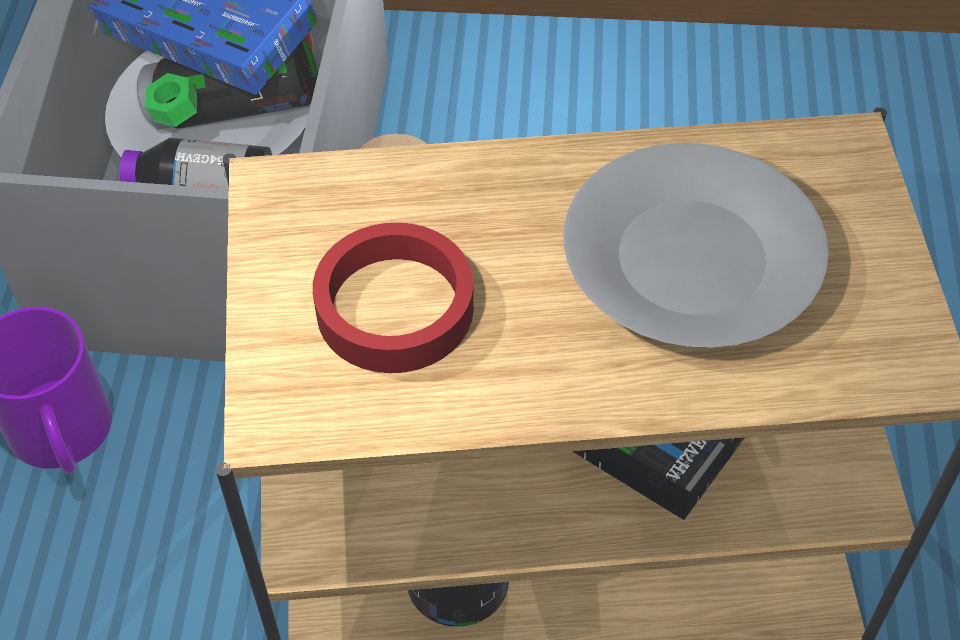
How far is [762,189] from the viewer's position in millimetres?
919

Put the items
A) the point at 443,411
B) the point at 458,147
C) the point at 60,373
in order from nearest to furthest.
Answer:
1. the point at 443,411
2. the point at 458,147
3. the point at 60,373

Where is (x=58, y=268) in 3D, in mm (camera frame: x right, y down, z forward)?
(-343, -42, 1182)

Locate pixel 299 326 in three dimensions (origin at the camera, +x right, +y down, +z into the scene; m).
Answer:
(-0.109, 0.004, 0.875)

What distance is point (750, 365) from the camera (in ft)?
2.808

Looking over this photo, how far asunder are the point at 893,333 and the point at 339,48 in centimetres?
54.3

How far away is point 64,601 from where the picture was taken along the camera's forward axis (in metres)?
1.135

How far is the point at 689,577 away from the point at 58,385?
51.3 centimetres

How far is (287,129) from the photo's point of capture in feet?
4.242

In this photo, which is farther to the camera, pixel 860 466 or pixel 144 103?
pixel 144 103

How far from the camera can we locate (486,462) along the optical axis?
1.005 m

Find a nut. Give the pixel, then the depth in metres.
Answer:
[167,92], 1.252 metres

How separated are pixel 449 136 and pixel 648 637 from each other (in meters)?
0.555

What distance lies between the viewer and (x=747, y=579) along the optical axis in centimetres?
112.8

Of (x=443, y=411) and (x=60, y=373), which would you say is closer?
(x=443, y=411)

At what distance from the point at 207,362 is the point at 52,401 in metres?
0.166

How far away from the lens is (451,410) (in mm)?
839

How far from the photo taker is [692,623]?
110.7 cm
